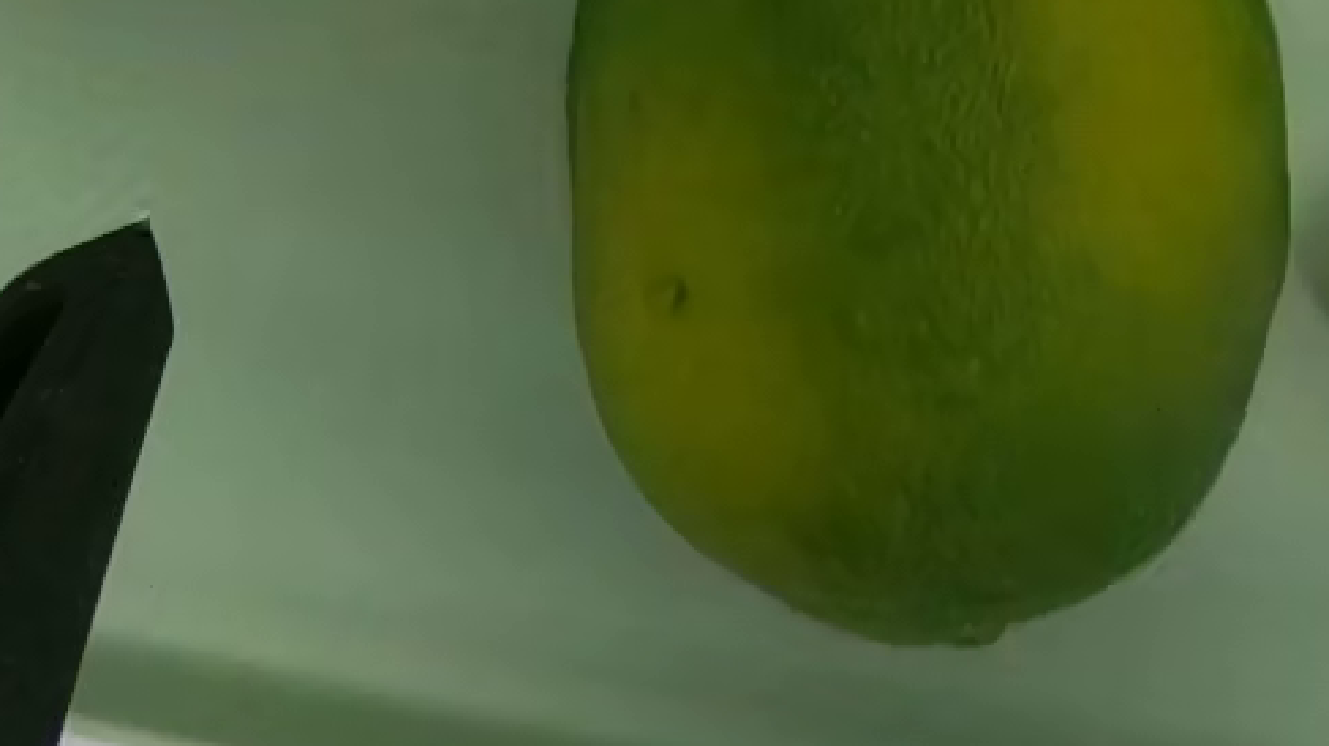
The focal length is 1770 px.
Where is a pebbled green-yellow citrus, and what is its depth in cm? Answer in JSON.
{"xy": [921, 83], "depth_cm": 12.8}
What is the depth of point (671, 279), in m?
0.138
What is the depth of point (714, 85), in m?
0.133
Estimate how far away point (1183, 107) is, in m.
0.133
